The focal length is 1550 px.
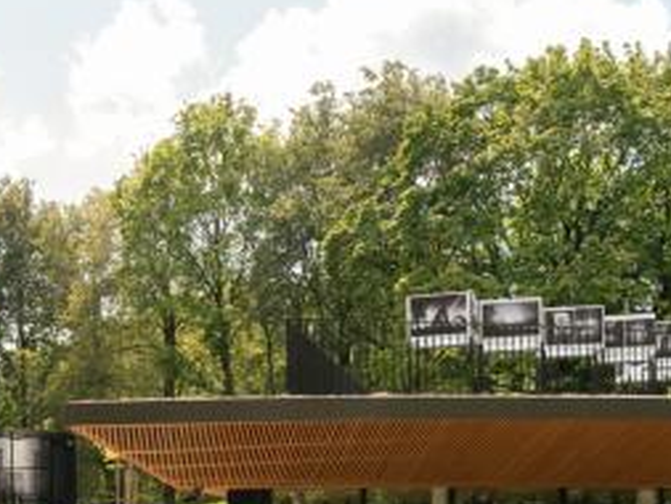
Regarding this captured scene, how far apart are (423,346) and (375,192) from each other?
67.3ft

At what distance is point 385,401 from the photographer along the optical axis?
18.3 m

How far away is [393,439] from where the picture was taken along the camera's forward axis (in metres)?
19.0

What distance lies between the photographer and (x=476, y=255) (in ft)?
128

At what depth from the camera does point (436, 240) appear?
39.1 metres

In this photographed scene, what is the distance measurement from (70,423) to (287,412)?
8.73ft

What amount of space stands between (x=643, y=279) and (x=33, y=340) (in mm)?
28110

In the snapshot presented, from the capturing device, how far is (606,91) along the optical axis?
38.4 m

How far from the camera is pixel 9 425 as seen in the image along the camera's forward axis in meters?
57.5

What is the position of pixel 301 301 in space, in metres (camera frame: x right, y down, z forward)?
(-1.07, 1.50, 47.32)

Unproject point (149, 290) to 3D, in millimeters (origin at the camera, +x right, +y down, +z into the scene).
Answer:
(-5923, 1229, 49079)

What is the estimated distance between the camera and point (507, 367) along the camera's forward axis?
30974 mm

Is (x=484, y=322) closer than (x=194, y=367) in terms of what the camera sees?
Yes

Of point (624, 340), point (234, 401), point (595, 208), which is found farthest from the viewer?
point (595, 208)

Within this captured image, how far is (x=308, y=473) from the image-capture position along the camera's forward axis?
809 inches

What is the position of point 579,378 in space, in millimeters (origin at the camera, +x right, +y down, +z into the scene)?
(3404, 1775, 22083)

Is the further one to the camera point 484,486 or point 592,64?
point 592,64

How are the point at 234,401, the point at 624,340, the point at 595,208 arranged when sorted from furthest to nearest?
1. the point at 595,208
2. the point at 624,340
3. the point at 234,401

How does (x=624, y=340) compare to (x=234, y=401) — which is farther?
(x=624, y=340)

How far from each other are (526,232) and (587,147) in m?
2.52

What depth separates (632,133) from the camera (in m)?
38.4

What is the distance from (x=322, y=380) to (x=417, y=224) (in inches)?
777

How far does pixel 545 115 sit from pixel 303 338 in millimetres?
19947
